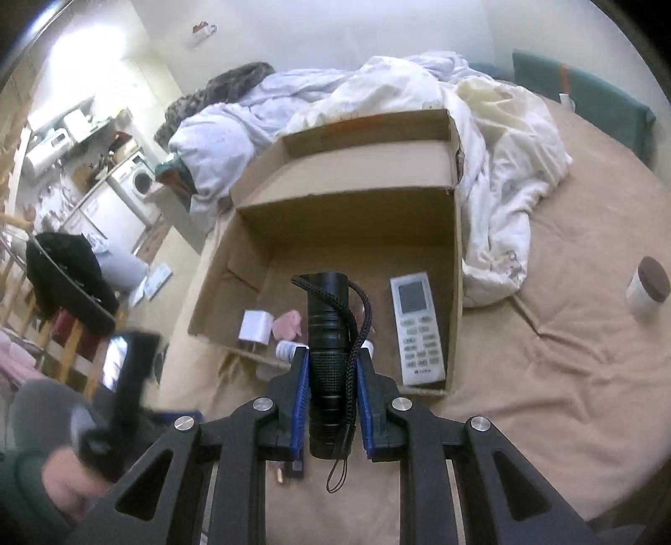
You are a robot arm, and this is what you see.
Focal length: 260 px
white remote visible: yes
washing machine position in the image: (139, 180)
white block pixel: (255, 327)
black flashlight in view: yes
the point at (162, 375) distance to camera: 36.4 cm
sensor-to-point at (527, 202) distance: 29.2 cm
